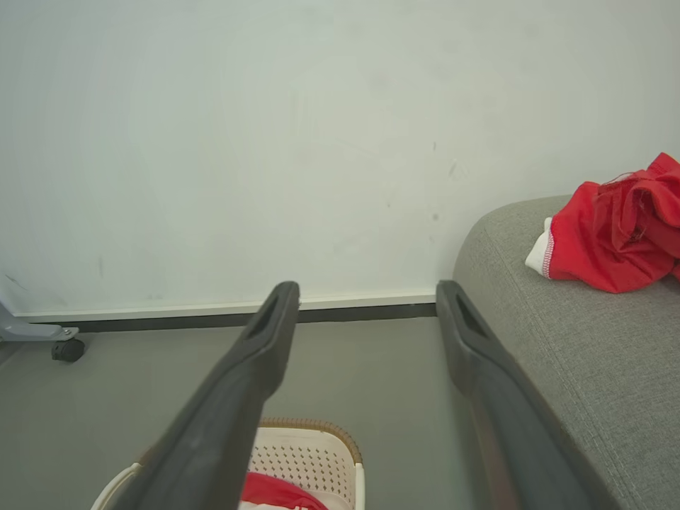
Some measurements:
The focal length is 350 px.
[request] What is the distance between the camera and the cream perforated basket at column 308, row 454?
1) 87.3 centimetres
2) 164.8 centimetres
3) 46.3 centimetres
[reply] 3)
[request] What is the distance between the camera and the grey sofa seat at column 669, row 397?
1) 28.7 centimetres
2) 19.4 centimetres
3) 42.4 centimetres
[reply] 2)
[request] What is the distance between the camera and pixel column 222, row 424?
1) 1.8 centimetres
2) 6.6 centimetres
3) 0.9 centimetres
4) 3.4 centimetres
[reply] 2)
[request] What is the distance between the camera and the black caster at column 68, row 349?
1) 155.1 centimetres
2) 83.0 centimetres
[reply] 2)
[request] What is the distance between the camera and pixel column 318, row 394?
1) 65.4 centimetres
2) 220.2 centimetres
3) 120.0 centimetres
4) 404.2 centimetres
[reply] 1)
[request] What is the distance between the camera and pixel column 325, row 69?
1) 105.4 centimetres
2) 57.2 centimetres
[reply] 2)
